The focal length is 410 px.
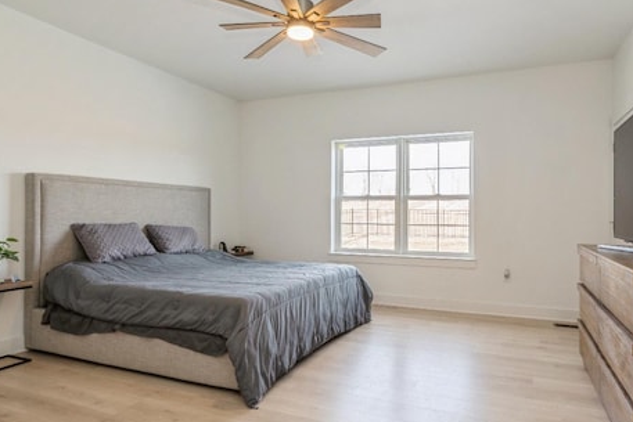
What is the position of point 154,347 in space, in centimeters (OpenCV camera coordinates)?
(-107, 92, 286)

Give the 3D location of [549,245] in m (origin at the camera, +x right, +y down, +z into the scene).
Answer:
(2.45, 0.36, 4.07)

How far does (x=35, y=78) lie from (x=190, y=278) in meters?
2.08

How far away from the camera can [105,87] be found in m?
4.17

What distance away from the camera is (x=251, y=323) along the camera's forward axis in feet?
8.30

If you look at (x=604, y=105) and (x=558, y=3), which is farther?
(x=604, y=105)

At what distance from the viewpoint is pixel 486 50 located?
148 inches

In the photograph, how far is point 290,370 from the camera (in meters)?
2.91

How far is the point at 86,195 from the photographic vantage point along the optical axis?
12.9 feet

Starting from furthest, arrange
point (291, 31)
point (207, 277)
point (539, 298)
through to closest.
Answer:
point (539, 298) > point (207, 277) > point (291, 31)

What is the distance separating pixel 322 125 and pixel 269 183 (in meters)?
1.08

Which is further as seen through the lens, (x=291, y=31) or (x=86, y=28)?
(x=86, y=28)

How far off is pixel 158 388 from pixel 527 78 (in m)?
4.38

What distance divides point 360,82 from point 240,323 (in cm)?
333

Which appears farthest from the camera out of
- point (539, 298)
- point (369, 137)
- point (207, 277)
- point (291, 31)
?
point (369, 137)

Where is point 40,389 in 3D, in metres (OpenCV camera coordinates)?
(-1.72, 1.13, 2.76)

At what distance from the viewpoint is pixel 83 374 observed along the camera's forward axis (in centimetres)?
300

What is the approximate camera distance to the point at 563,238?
4010 millimetres

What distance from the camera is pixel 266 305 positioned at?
2.68 meters

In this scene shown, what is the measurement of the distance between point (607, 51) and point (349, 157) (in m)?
2.95

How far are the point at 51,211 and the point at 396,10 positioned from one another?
3216 mm

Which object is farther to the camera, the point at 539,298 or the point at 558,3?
the point at 539,298

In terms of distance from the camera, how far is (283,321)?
2.80 m
